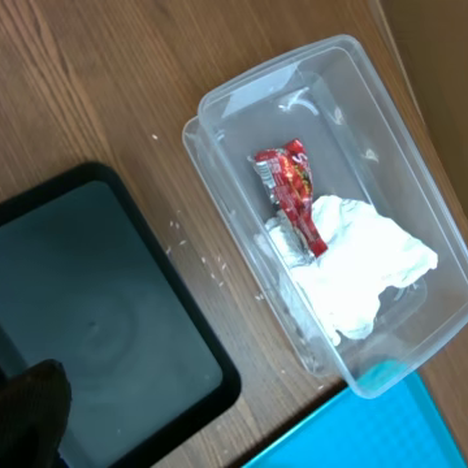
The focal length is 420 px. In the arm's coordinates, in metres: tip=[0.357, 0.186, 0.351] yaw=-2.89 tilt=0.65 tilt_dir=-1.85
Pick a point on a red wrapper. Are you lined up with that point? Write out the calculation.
Red wrapper: at (281, 163)
Going straight down, the gripper lands at: (145, 300)
Error right in the image ≈ 0.136 m
Error up in the image ≈ 0.149 m
Image right, in the arm's axes = (cos(yaw), sin(yaw)) = (cos(-2.89), sin(-2.89)) = (-0.969, -0.249)
Image up, in the arm's axes = (-sin(yaw), cos(yaw)) = (0.249, -0.969)
Move = error right * image right + error up * image up = 0.136 * (-0.969, -0.249) + 0.149 * (0.249, -0.969) = (-0.095, -0.178) m
Target = tip + move = (0.357, 0.186) + (-0.095, -0.178) = (0.262, 0.008) m
Length of the move = sqrt((-0.095)^2 + (-0.178)^2) = 0.202 m
Lined up (within 0.02 m)? 0.202 >= 0.02, so no
